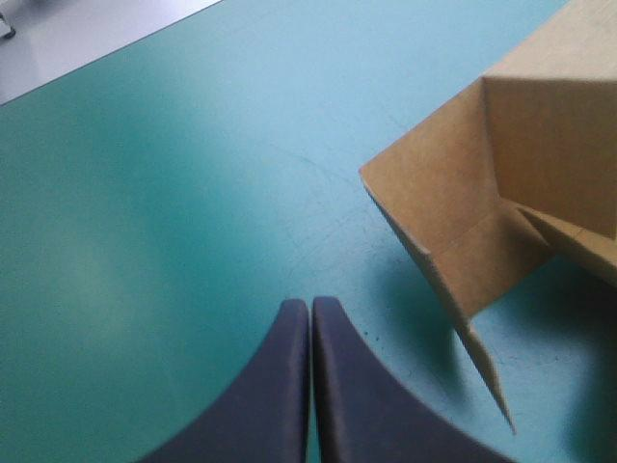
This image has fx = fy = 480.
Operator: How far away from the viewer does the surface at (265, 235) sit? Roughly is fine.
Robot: Around 46 cm
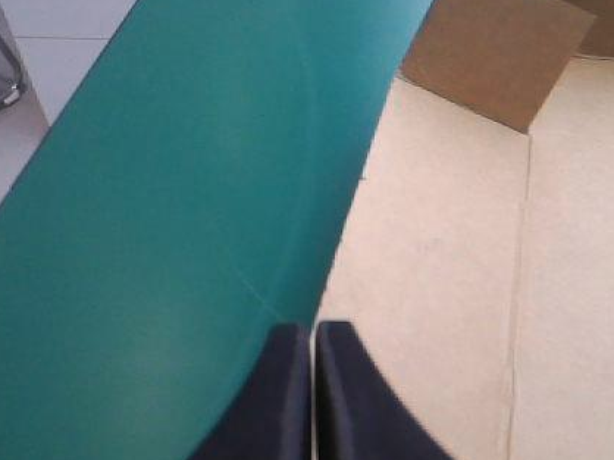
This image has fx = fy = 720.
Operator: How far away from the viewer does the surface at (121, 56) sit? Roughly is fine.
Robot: Around 58 cm
